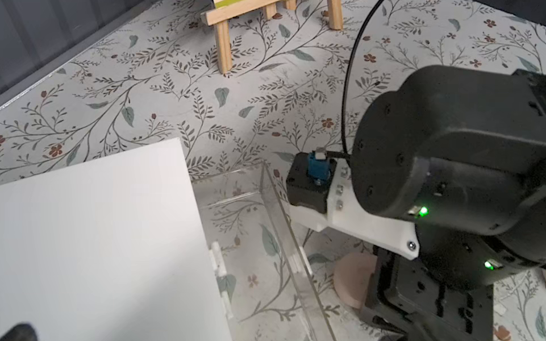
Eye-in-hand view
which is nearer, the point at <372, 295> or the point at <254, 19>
point at <372, 295>
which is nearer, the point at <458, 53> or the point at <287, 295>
point at <287, 295>
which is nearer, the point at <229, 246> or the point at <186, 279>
point at <186, 279>
